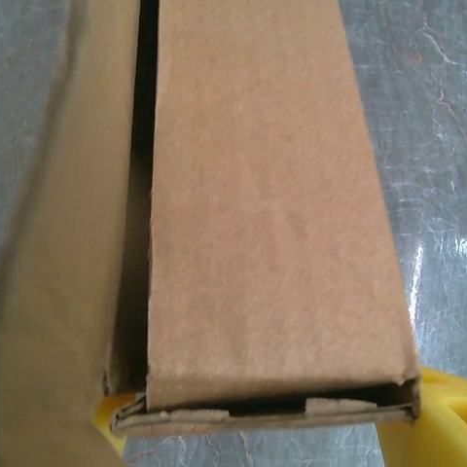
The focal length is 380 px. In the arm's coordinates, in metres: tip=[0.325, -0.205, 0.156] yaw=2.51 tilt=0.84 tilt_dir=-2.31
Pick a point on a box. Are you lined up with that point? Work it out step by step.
Box: at (278, 323)
Spot straight below the gripper: (252, 376)
Error right in the image ≈ 0.002 m
Error up in the image ≈ 0.009 m
Image right, in the arm's axes = (cos(yaw), sin(yaw)) = (cos(2.51), sin(2.51)) = (-0.807, 0.590)
Image up, in the arm's axes = (-sin(yaw), cos(yaw)) = (-0.590, -0.807)
Move = error right × image right + error up × image up = 0.002 × (-0.807, 0.590) + 0.009 × (-0.590, -0.807) = (-0.007, -0.006) m
Goal = tip + move = (0.325, -0.205) + (-0.007, -0.006) = (0.318, -0.211) m
Length of the move = √((-0.007)² + (-0.006)²) = 0.009 m
Lined up (within 0.02 m)? 0.009 < 0.02, so yes
